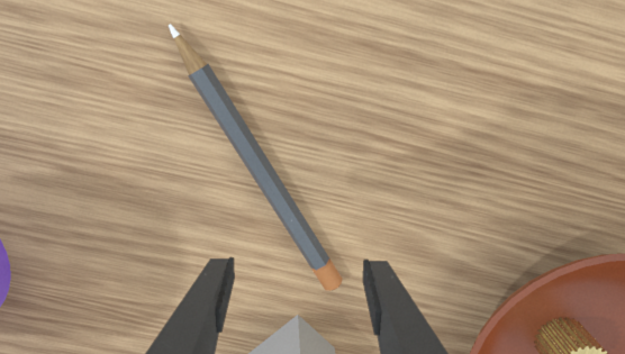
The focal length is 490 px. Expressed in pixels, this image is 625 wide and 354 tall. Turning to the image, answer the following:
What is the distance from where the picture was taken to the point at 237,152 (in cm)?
18.7

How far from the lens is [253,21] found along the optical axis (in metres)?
0.176

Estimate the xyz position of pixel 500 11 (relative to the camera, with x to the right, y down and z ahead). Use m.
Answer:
(0.068, -0.060, 0.181)

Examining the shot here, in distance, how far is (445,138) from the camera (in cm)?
19.6

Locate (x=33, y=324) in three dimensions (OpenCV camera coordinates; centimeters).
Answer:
(-12.4, 6.5, 21.4)

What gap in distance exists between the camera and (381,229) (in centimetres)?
20.9

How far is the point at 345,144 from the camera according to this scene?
0.638 ft

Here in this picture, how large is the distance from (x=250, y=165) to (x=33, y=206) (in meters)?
0.092

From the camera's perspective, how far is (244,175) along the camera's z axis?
0.196m

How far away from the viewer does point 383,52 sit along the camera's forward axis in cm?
18.3

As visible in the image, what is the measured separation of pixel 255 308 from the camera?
0.716 feet
